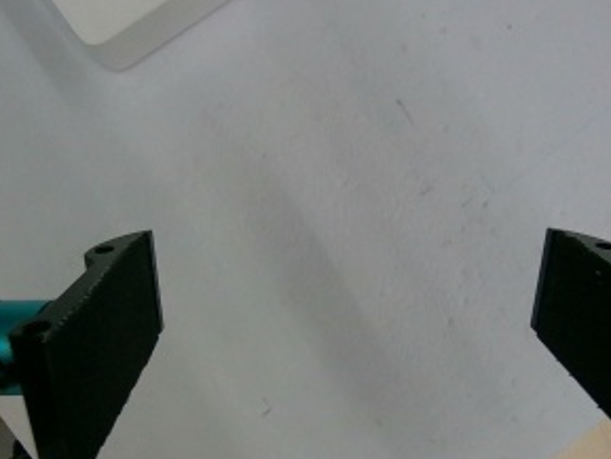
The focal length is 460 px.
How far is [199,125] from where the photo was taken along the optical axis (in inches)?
8.46

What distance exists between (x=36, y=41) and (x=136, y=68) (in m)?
0.048

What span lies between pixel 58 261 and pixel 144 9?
0.118m

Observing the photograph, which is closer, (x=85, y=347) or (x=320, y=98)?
(x=85, y=347)

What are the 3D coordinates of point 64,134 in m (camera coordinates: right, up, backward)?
(-0.112, 0.044, -0.211)

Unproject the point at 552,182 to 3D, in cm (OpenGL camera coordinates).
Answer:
(12.0, 2.3, -22.4)

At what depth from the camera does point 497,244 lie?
0.221 metres

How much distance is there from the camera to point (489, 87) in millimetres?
224

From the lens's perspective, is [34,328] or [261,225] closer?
[34,328]

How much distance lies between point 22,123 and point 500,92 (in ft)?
0.747

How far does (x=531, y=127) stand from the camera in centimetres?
22.4

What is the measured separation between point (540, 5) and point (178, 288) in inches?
8.79

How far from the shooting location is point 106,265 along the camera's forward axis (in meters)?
0.081

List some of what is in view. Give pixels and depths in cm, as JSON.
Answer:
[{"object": "strip", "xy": [136, 9], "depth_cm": 18.7}]

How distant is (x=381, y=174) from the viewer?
219 millimetres

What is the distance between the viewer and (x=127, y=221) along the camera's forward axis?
8.32 inches

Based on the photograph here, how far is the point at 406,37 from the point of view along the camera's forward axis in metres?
0.222
